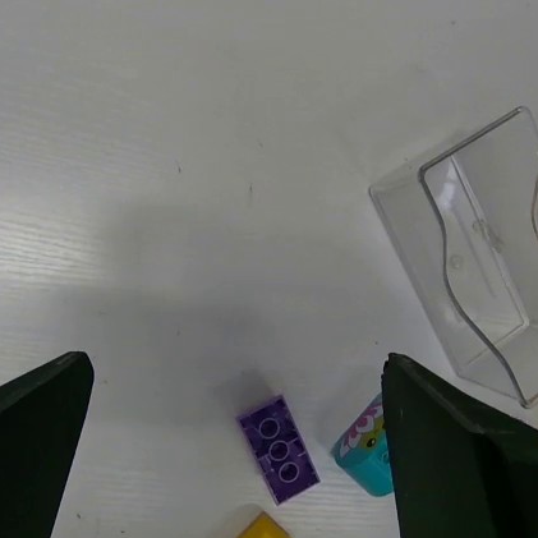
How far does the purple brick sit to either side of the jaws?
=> 0.031m right
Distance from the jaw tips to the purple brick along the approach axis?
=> 0.042m
